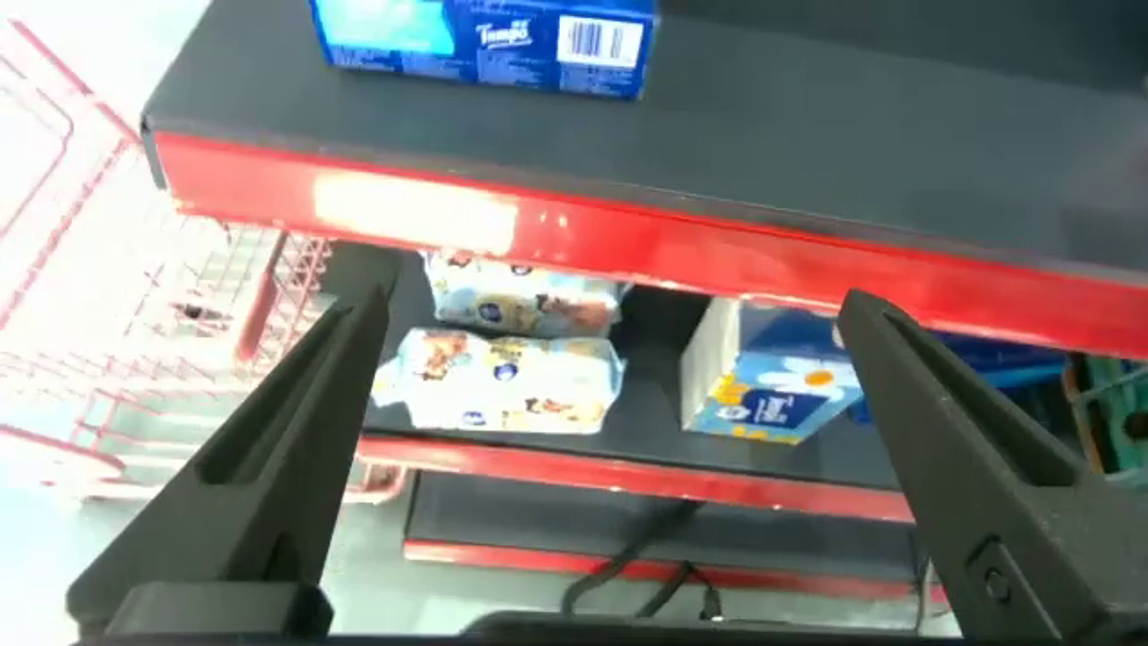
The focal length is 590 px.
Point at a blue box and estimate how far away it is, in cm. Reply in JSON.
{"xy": [564, 45], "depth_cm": 27.3}
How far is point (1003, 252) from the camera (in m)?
0.278
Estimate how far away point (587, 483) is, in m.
0.651
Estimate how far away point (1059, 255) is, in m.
0.283
